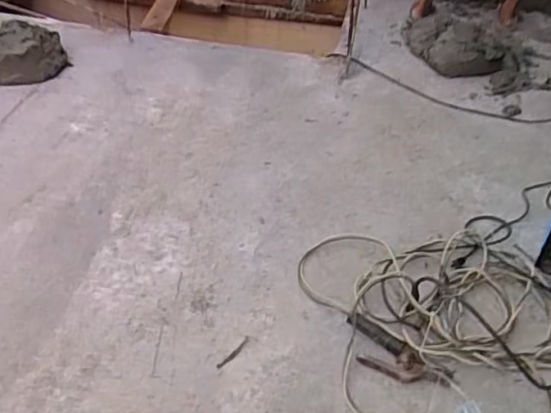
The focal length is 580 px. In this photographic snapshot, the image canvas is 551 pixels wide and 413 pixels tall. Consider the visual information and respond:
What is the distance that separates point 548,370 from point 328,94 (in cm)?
120.2

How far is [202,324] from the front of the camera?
49.49 inches

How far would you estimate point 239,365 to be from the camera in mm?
1174

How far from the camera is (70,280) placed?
1336mm

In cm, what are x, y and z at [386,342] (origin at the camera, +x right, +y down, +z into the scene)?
(23.2, 28.5, 120.8)

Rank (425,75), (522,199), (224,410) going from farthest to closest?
(425,75) → (522,199) → (224,410)

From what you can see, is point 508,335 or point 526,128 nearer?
point 508,335

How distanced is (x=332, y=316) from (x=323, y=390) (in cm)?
19.8

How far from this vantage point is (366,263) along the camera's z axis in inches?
55.89

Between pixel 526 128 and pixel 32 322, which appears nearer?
pixel 32 322

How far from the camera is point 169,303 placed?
4.237 ft

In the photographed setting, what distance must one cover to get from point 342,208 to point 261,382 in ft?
1.977

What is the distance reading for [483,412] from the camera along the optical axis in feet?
3.602

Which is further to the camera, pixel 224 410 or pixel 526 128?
pixel 526 128

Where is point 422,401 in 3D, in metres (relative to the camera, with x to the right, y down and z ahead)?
(0.286, 0.383, 1.126)

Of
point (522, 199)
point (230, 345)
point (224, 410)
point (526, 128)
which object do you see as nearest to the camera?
point (224, 410)

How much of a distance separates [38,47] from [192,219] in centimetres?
119.6

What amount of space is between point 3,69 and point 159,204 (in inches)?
39.86

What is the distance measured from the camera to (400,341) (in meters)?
1.206

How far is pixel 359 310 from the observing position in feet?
4.138

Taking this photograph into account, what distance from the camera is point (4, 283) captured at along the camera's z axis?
1.322 metres

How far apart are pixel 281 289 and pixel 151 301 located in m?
0.295

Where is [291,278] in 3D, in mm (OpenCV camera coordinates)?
(38, 170, 1363)
